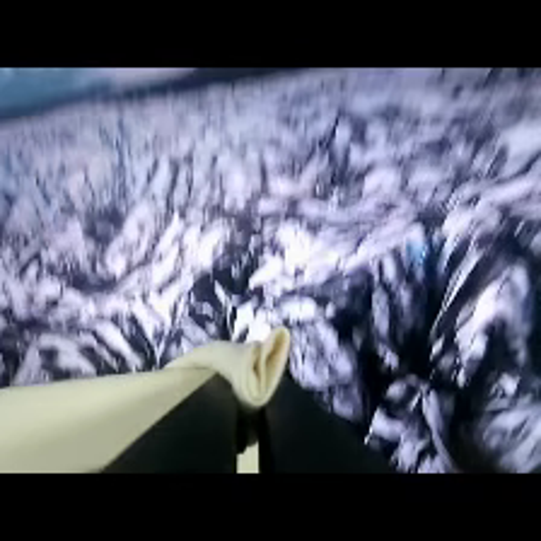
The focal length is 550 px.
Along the viewing direction, how far away is the surface at column 435, row 228 (centimeters)? Round it. Format: JSON Answer: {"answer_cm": 65}
At what distance from the camera does the surface at column 92, row 192 appear (centimeters)? Round it. Format: JSON Answer: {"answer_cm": 75}
closer one? the surface at column 225, row 119 / the surface at column 484, row 211
Format: JSON Answer: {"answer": "surface at column 484, row 211"}
What's the as-the-crow-flies distance from the surface at column 78, row 303 to the surface at column 92, row 192 (centimeters)? Round it. Format: JSON Answer: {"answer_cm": 16}
Tell me the distance between the camera and the surface at column 177, row 346. Measure in centimeters. Round it. Format: JSON Answer: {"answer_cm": 65}
How far from the camera would you say the surface at column 131, row 278 is (centimeters)? Round it. Format: JSON Answer: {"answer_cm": 69}
Distance between the surface at column 225, row 119 and the surface at column 435, row 228 please
Measure in centimeters. Round it. Format: JSON Answer: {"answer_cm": 32}
